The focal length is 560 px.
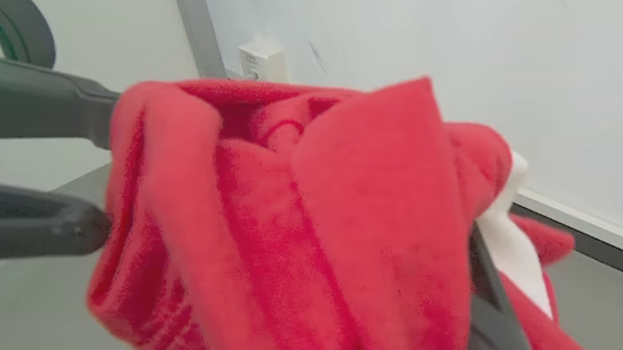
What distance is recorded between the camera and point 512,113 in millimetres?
725

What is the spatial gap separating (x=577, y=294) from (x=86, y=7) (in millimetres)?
825

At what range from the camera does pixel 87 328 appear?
82.2 cm

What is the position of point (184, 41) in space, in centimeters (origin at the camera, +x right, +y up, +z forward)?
(-21.0, 22.7, 99.8)

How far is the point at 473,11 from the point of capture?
2.289ft

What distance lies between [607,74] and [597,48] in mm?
33

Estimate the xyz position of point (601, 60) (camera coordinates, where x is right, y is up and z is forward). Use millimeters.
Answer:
(331, 135, 584)

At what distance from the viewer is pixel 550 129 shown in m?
0.685

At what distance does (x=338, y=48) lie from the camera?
958 mm

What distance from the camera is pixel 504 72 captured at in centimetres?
70.3

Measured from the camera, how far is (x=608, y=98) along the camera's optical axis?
0.597 meters

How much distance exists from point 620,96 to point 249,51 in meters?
0.718

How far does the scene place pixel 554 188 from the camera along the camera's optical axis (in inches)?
28.53

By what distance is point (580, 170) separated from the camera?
26.59 inches

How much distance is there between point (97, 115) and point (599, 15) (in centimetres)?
57.6

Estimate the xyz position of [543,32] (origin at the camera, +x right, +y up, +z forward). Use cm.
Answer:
(27.8, 17.6, 62.8)

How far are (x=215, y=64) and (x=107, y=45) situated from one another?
17.2 cm

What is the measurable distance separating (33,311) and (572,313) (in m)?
0.763
